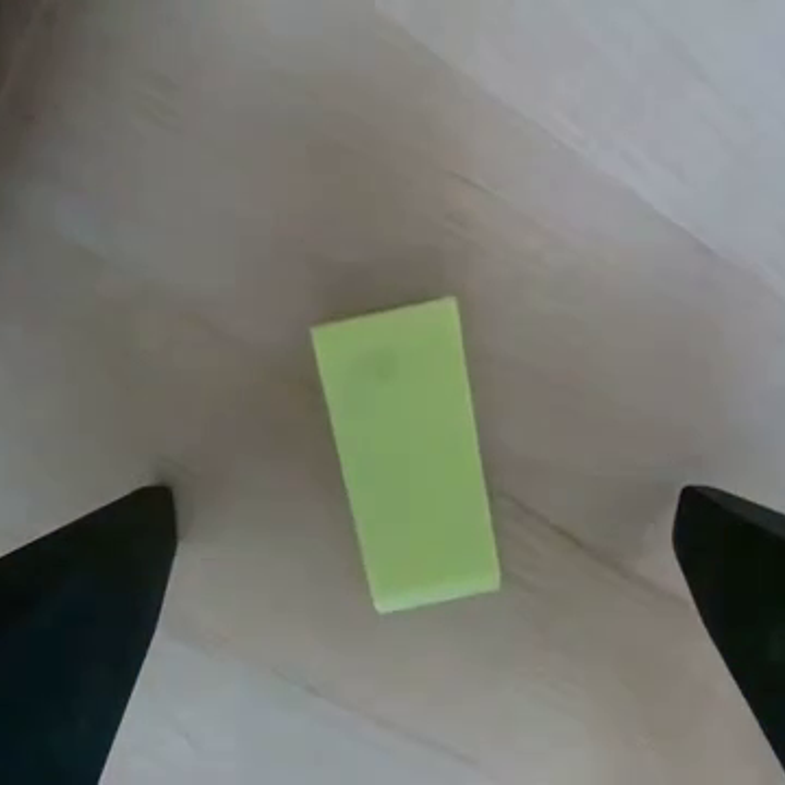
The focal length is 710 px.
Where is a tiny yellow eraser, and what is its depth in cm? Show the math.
Location: (402, 454)
Edges: (341, 471), (479, 442)
Apparent span = sqrt((479 - 341)^2 + (471 - 442)^2) = 141 px
True span ≈ 2.1 cm
Depth = focal length * true span / apparent span = 710 * 2.1 / 141 = 10.6 cm
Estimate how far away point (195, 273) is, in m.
0.101
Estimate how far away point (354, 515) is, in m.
0.111
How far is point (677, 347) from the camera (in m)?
0.107
